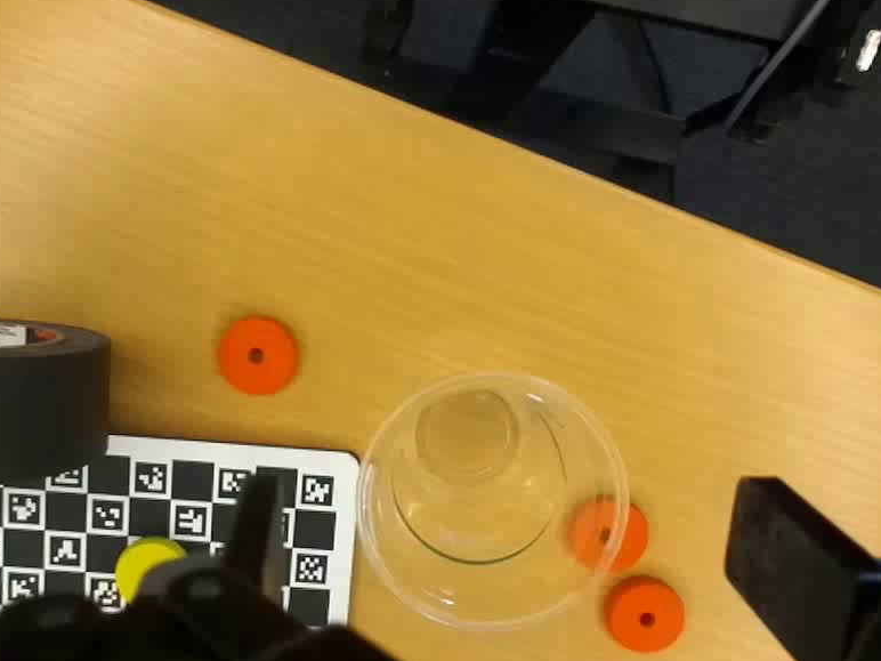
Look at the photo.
Can you tell me if the orange coin near column 593, row 517 is right or left of the checkered board near column 35, row 537 in this shot? -> right
The orange coin near column 593, row 517 is where the yellow coin near column 152, row 551 has to end up. Which way does it move, left or right? -> right
Given the orange disc near column 253, row 354, is the checkered board near column 35, row 537 left or right of it in the image? -> left
Is the orange disc near column 253, row 354 less than 2 centimeters wide? Answer yes or no. -> no
